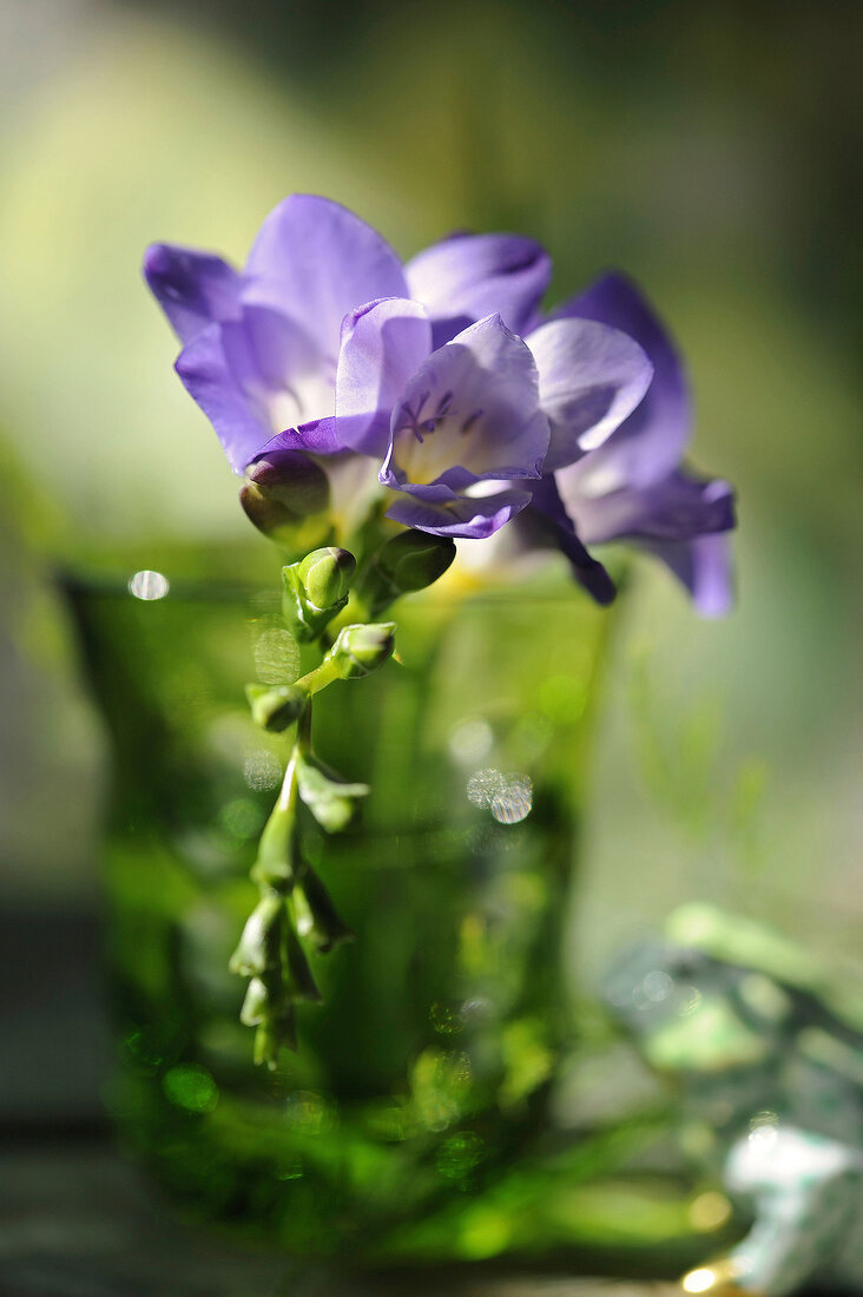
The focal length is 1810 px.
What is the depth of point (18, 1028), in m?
0.356
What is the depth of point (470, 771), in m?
0.279
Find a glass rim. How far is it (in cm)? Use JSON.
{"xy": [250, 592], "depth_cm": 26.3}
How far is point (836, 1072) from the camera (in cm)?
27.4
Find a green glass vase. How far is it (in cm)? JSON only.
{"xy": [410, 897], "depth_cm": 27.3}
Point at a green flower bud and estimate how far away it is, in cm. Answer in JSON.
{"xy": [407, 567], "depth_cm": 20.9}
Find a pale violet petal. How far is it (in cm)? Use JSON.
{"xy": [468, 414], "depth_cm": 21.1}
